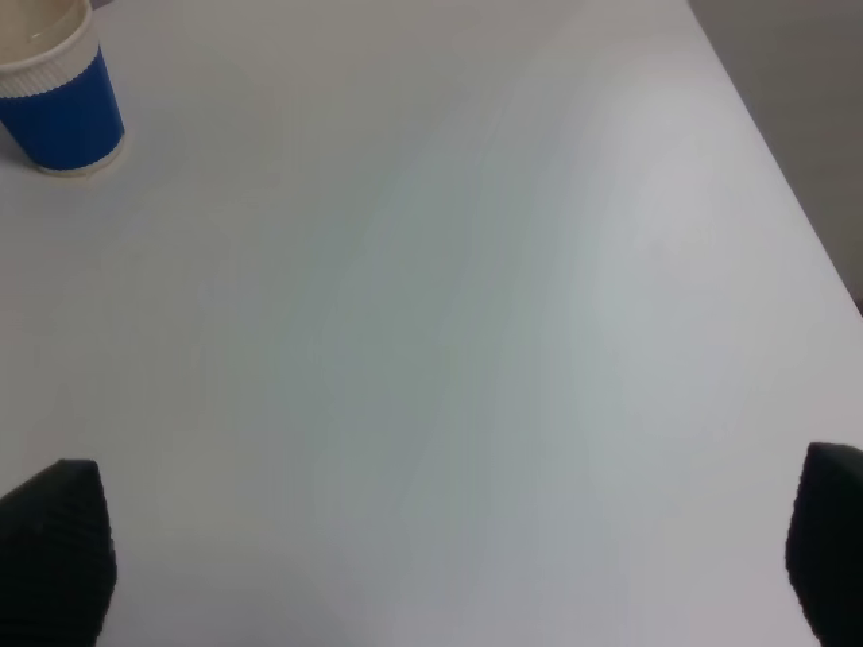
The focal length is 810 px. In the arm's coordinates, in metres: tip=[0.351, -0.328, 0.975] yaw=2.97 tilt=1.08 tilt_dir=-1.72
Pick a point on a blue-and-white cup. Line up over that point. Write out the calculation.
Blue-and-white cup: at (54, 101)
Where the gripper would land: below the image
Gap right in the image ≈ -0.204 m
Gap up in the image ≈ 0.313 m
Image right, in the arm's axes = (cos(yaw), sin(yaw)) = (cos(2.97), sin(2.97)) = (-0.985, 0.171)
Image up, in the arm's axes = (-sin(yaw), cos(yaw)) = (-0.171, -0.985)
Move = gap right * image right + gap up * image up = -0.204 * (-0.985, 0.171) + 0.313 * (-0.171, -0.985) = (0.147, -0.343) m
Goal = tip + move = (0.351, -0.328) + (0.147, -0.343) = (0.498, -0.671) m
Distance to move = sqrt(0.147^2 + (-0.343)^2) = 0.373 m
Lined up to begin with (within 0.02 m)? 0.373 >= 0.02, so no
